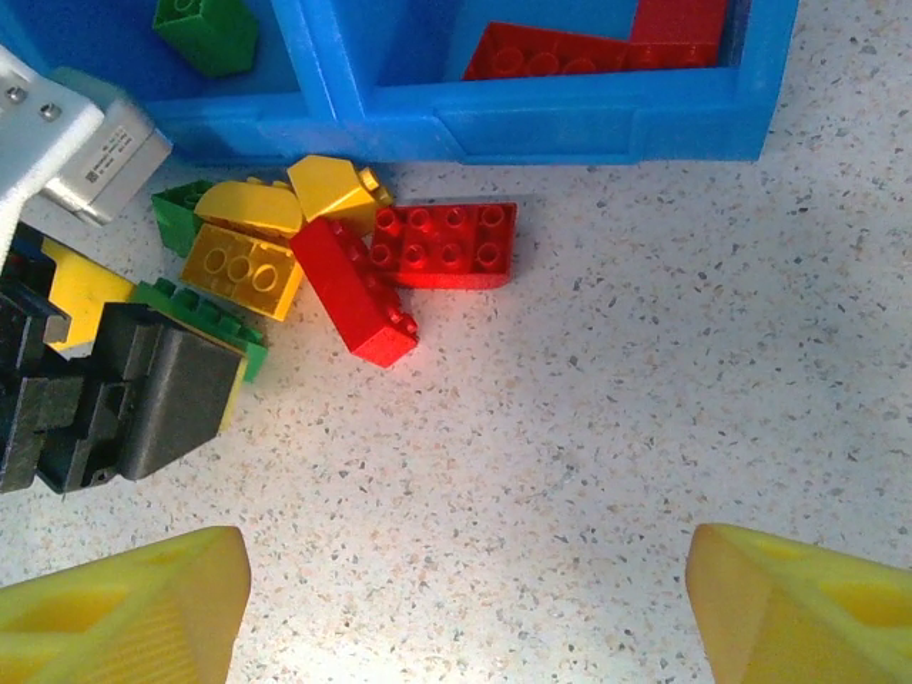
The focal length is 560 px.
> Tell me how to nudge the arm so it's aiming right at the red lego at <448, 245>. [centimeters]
left by 0.6 centimeters and up by 0.9 centimeters
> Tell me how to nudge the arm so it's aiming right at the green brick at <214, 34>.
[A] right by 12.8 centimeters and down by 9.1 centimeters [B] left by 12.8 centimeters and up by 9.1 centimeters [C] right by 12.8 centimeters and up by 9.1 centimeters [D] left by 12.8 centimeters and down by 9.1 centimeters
[B] left by 12.8 centimeters and up by 9.1 centimeters
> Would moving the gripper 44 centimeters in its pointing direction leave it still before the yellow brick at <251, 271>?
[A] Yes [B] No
[B] No
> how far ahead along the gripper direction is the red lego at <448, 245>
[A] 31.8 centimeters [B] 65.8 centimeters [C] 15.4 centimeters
[C] 15.4 centimeters
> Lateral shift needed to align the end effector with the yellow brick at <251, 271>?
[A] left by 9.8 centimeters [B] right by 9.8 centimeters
[A] left by 9.8 centimeters
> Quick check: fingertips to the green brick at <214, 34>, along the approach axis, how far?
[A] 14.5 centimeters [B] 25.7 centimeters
[B] 25.7 centimeters
